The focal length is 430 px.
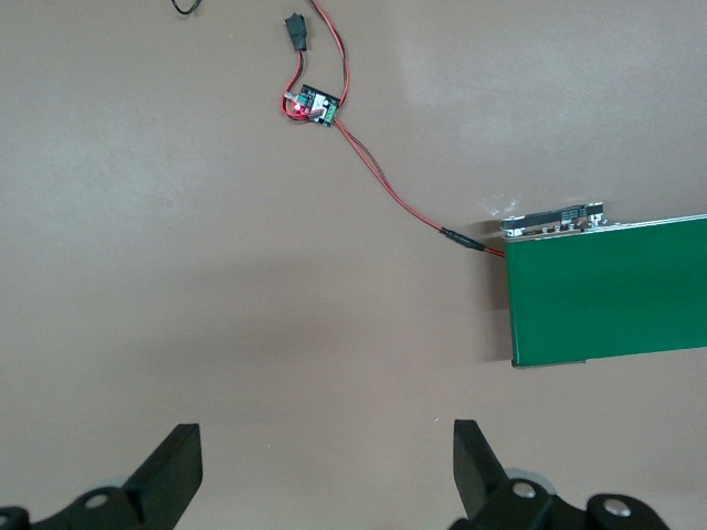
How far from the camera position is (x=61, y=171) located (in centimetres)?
56.4

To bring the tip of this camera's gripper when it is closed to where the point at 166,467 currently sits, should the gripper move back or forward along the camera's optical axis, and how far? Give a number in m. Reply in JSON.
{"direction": "back", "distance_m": 0.042}

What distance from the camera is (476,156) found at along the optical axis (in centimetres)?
52.2

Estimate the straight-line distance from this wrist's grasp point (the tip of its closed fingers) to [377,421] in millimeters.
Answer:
470

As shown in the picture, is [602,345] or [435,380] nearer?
[602,345]

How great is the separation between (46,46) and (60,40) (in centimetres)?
2.0

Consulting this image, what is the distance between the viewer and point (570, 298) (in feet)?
1.575

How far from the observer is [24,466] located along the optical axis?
0.668 m

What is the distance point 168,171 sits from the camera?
21.81 inches

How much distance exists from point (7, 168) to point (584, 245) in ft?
2.404

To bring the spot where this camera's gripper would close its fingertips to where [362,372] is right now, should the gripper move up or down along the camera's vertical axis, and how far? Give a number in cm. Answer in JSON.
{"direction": "down", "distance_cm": 8.0}

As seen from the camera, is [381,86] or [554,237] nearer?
[554,237]

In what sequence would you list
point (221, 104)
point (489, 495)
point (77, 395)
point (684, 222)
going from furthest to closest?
point (77, 395)
point (221, 104)
point (684, 222)
point (489, 495)

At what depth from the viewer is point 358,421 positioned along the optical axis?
609mm

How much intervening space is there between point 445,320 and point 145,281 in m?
0.414

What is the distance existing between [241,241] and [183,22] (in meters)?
0.273

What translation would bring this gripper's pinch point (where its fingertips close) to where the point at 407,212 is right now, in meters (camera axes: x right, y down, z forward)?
(0.074, -0.135, 0.378)

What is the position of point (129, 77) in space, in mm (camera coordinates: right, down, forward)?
(-285, -241, 532)

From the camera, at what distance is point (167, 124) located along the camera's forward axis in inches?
21.30

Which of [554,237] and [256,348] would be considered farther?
[256,348]

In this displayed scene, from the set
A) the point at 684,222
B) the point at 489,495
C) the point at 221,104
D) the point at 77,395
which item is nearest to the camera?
the point at 489,495

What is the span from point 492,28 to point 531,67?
6.5 centimetres

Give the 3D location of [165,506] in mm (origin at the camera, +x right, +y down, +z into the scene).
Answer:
(-55, 68, 121)

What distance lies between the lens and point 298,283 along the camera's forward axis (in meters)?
0.573

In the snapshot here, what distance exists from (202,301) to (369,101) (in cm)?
34.5

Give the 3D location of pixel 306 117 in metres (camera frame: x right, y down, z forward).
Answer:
(-0.062, -0.187, 0.525)

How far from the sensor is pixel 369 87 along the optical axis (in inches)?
20.27
